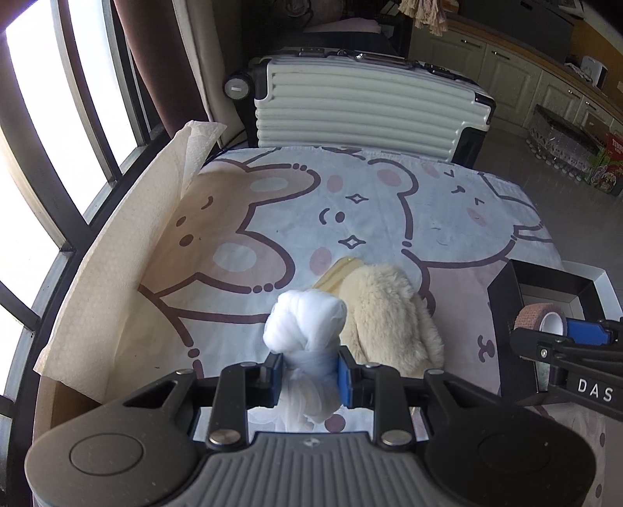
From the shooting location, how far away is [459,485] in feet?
0.137

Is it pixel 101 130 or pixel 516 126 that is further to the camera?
pixel 516 126

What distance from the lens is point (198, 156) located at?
1.491 ft

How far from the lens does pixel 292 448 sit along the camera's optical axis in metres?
0.058

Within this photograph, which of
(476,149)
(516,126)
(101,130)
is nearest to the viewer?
(101,130)

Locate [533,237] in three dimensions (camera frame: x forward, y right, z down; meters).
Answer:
(0.441, 0.434, -0.094)

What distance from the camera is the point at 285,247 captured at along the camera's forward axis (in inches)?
15.98

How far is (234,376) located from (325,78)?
53.1cm

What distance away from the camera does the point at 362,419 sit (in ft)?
0.918

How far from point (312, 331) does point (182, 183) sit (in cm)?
43.6

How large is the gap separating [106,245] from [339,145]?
0.476 metres

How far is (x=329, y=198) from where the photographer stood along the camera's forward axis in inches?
18.37

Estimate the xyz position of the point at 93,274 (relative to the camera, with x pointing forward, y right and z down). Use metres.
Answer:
(0.236, -0.221, -0.011)

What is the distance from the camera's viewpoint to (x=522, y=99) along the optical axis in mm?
961

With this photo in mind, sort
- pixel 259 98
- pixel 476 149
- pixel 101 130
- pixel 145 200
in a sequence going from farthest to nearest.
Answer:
pixel 476 149, pixel 259 98, pixel 101 130, pixel 145 200

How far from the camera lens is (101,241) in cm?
24.7

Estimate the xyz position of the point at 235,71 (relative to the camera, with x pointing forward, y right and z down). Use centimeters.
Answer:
(44.2, -14.7, -41.6)

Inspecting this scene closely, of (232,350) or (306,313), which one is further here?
(232,350)

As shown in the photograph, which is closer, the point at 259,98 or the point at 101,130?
the point at 101,130

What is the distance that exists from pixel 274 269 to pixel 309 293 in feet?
0.840

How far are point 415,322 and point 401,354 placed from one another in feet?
0.121

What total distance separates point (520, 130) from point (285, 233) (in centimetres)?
155.5

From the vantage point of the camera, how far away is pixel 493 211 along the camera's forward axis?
1.557 ft
